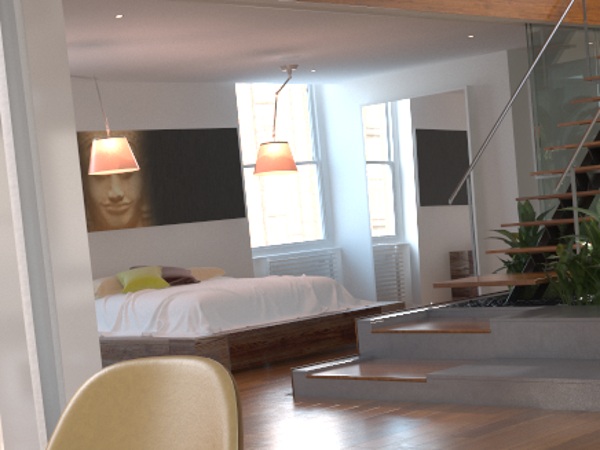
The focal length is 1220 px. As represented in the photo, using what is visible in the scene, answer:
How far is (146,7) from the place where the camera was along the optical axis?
731 centimetres

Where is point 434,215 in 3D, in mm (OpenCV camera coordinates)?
(1283, -87, 11735)

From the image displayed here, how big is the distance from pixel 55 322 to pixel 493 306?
431 cm

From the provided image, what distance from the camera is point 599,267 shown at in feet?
22.2

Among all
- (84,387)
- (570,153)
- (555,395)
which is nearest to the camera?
(84,387)

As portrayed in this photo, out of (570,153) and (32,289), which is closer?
(32,289)

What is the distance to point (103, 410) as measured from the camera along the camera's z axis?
2850 mm

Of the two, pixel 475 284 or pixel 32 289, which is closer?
pixel 32 289

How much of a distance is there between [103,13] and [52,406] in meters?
3.88

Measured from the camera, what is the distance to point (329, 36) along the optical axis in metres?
9.24

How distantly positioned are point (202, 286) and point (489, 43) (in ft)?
11.1

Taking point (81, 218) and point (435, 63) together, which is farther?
point (435, 63)

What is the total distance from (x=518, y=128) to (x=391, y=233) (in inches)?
66.3

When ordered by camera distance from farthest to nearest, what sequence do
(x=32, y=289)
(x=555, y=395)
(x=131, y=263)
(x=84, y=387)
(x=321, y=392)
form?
(x=131, y=263)
(x=321, y=392)
(x=555, y=395)
(x=32, y=289)
(x=84, y=387)

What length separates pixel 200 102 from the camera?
11369 mm

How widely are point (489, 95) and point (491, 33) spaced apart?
1413mm

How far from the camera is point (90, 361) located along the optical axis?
5.97m

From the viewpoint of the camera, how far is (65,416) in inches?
112

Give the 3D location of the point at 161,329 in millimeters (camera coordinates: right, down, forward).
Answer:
(-998, 755, 8763)

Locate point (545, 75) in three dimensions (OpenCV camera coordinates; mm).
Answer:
(1817, -1103, 9171)

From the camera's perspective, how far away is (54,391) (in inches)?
156

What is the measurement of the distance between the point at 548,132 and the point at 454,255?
2.64 meters

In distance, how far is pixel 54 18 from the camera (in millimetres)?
5967
